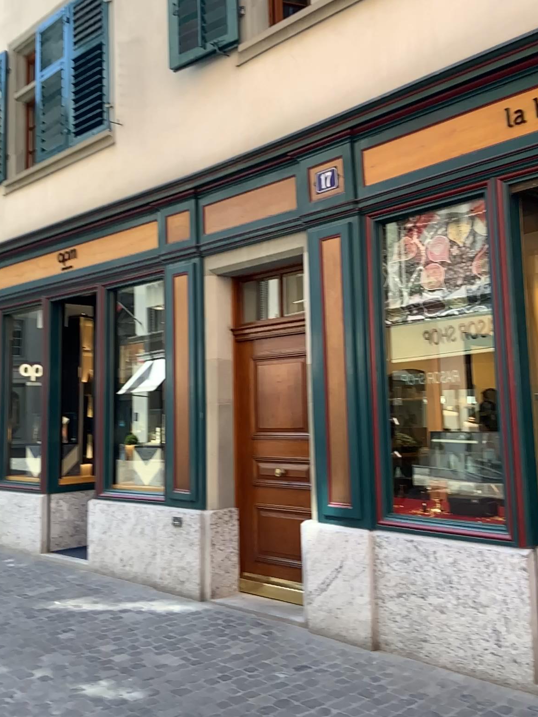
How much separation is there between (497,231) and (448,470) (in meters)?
1.60

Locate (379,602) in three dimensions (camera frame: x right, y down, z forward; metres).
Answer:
(0.70, 1.54, 4.74)

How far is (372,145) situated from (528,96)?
3.58 feet

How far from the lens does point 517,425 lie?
418cm

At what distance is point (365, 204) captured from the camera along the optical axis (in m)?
4.91

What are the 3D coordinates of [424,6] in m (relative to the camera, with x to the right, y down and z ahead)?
(0.98, -2.23, 4.57)

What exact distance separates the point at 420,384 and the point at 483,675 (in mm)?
1757

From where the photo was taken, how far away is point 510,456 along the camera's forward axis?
4169 millimetres

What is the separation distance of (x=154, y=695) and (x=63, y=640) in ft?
3.61

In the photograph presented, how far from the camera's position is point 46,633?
502 cm

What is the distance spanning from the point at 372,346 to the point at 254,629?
6.80 ft

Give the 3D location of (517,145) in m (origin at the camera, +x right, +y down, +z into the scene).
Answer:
(1.41, -1.21, 4.12)

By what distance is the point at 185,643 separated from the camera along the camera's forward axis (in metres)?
4.83

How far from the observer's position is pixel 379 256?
496 centimetres

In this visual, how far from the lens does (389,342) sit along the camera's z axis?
4965mm

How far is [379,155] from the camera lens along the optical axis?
481 cm

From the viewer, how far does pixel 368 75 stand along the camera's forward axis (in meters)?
4.85

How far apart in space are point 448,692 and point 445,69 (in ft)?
11.7
